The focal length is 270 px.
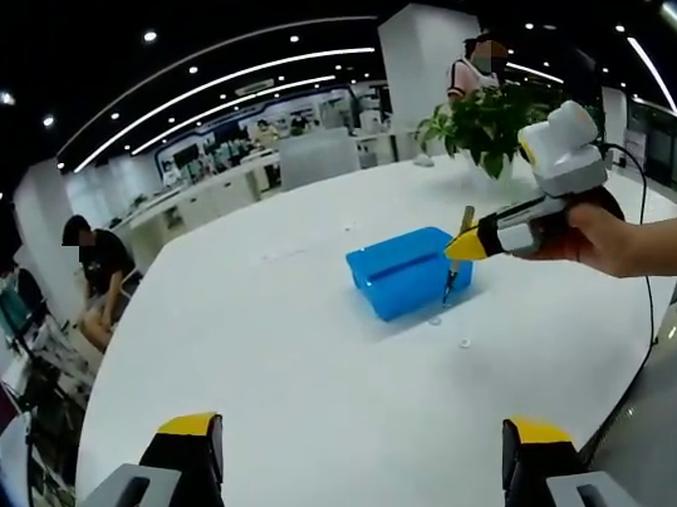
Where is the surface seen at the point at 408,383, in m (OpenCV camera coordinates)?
(0.075, 0.140, 0.255)

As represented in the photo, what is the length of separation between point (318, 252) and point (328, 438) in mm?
386

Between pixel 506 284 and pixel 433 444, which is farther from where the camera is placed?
pixel 506 284

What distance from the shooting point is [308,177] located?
153.4 cm

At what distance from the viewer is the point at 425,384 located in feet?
0.81

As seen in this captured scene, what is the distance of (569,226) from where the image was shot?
168mm

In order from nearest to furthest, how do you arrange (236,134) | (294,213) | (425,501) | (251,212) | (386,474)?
1. (425,501)
2. (386,474)
3. (294,213)
4. (251,212)
5. (236,134)

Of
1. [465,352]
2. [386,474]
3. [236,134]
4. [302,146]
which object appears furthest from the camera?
[236,134]

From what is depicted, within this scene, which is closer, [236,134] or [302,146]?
[302,146]

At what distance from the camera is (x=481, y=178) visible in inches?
26.93

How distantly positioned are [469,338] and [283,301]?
11.70 inches

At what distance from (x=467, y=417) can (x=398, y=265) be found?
27.7 cm

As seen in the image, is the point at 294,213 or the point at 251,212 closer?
the point at 294,213

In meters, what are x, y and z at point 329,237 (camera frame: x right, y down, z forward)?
(-0.020, -0.036, 0.607)

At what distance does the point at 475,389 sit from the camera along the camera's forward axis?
0.733 feet

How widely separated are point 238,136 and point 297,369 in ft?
16.97

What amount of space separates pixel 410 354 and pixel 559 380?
18.7 cm

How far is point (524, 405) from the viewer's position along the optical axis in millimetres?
186

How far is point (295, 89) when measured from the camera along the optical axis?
4485 millimetres

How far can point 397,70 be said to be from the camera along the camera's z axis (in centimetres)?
265.0

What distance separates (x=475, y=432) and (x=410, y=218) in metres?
0.49

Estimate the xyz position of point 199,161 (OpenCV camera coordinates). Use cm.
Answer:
(-264.3, -180.9, 432.9)

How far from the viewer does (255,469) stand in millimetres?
197
